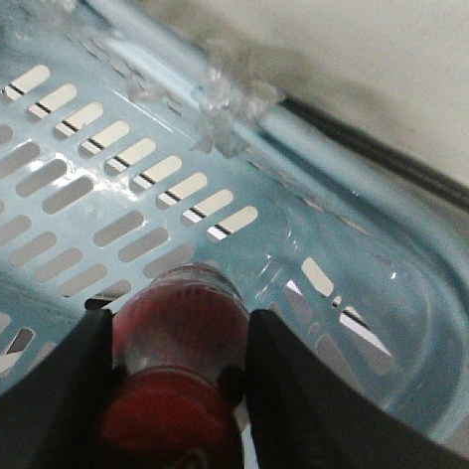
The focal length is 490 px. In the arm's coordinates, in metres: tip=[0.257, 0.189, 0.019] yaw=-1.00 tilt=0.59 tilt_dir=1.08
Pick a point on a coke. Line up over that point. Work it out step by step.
Coke: pixel (181, 329)
Spot straight below the gripper: (180, 344)
Error right in the picture ~ 0.001 m
Error up in the picture ~ 0.004 m
Picture right, in the arm's axes = (cos(yaw), sin(yaw)) = (cos(-1.00), sin(-1.00)) = (0.540, -0.841)
Picture up, in the arm's axes = (-sin(yaw), cos(yaw)) = (0.841, 0.540)
Move = error right * picture right + error up * picture up = 0.001 * (0.540, -0.841) + 0.004 * (0.841, 0.540) = (0.004, 0.001) m
Target = tip + move = (0.257, 0.189) + (0.004, 0.001) = (0.261, 0.190) m
Distance to move = sqrt(0.004**2 + 0.001**2) = 0.004 m
Already lined up (within 0.02 m)? 0.004 < 0.02, so yes
